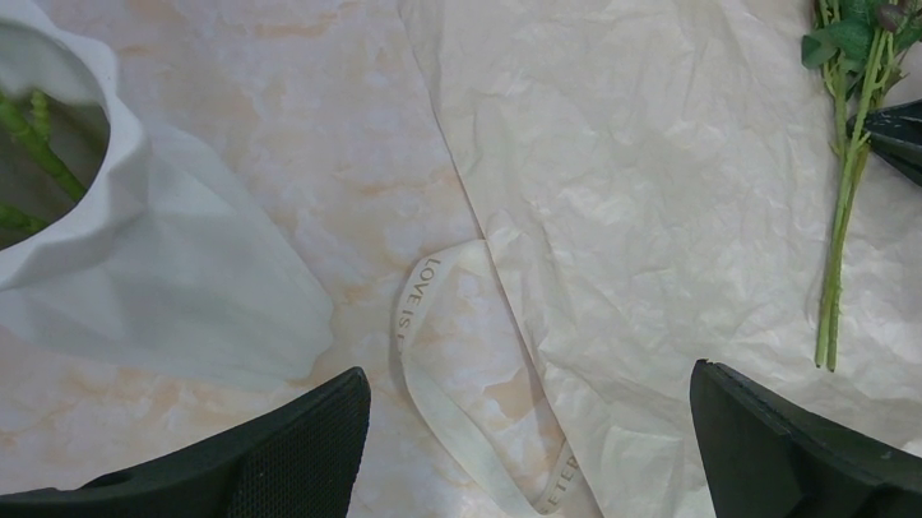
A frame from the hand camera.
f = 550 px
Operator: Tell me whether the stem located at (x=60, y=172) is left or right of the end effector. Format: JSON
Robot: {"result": "left"}
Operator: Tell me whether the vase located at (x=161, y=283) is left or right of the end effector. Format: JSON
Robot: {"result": "left"}
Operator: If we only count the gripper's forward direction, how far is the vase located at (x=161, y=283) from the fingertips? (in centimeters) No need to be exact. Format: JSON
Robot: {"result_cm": 2}
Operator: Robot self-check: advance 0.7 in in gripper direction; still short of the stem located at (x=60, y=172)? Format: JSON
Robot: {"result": true}
